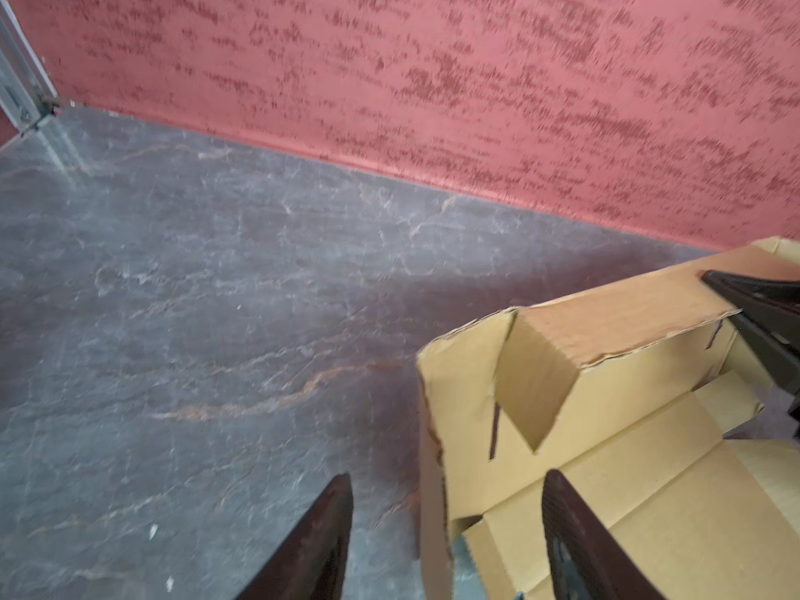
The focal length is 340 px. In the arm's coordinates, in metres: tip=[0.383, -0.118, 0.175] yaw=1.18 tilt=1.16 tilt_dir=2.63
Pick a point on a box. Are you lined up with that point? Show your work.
Box: pixel (525, 403)
Where the gripper would land if lowered straight down: (373, 550)
Offset right in the image ~ 0.057 m
Offset up in the image ~ 0.051 m
Image right, in the arm's axes = (cos(yaw), sin(yaw)) = (cos(1.18), sin(1.18)) = (0.381, 0.925)
Image up, in the arm's axes = (-sin(yaw), cos(yaw)) = (-0.925, 0.381)
Move = offset right * image right + offset up * image up = 0.057 * (0.381, 0.925) + 0.051 * (-0.925, 0.381) = (-0.025, 0.072) m
New position = tip + move = (0.383, -0.118) + (-0.025, 0.072) = (0.358, -0.046) m
Length of the move = sqrt((-0.025)**2 + 0.072**2) = 0.076 m
Lined up (within 0.02 m)? 0.076 >= 0.02, so no
